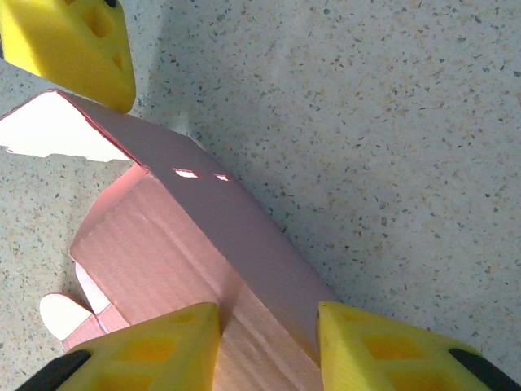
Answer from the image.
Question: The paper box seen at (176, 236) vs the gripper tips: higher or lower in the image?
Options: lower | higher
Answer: higher

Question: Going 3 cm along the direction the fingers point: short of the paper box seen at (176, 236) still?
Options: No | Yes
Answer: No

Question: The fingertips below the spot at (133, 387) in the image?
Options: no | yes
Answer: no

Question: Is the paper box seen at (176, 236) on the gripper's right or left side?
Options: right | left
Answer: left

